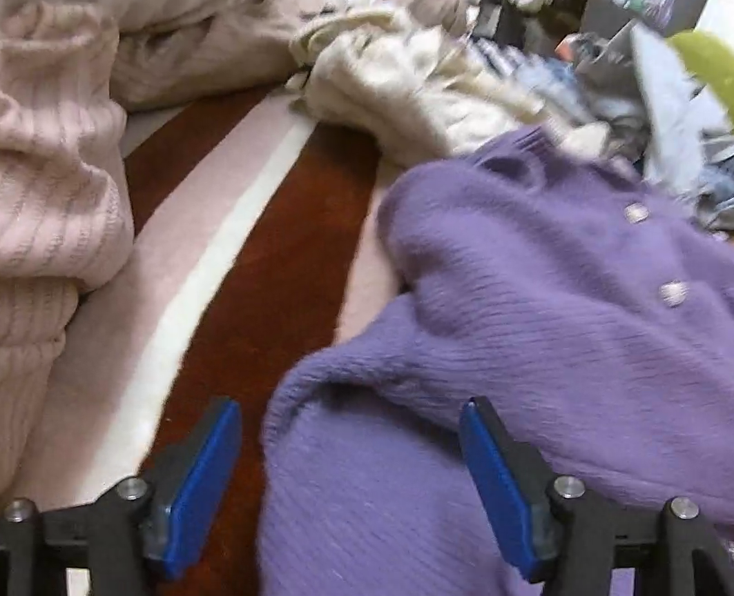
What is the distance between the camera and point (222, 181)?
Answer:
Approx. 322 millimetres
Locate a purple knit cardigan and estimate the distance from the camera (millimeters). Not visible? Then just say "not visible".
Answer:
(594, 325), 176 millimetres
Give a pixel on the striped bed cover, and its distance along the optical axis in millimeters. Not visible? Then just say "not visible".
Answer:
(243, 241), 274 millimetres
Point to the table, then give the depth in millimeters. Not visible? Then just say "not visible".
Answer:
not visible
